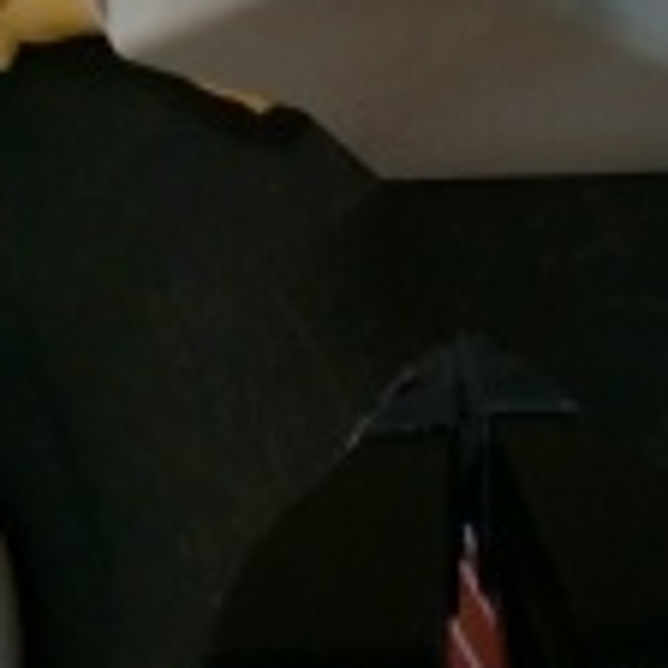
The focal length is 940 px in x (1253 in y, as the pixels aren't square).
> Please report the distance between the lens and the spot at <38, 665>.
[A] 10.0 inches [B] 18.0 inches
A
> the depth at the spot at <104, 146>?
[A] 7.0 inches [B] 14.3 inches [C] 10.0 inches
C
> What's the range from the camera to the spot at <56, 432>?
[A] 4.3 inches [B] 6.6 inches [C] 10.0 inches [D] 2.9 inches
C
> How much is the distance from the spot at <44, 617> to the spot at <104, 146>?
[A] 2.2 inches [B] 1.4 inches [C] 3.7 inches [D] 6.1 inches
C
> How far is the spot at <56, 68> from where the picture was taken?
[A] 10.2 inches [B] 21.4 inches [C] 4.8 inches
A
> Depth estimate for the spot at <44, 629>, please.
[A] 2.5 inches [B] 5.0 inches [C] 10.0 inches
C
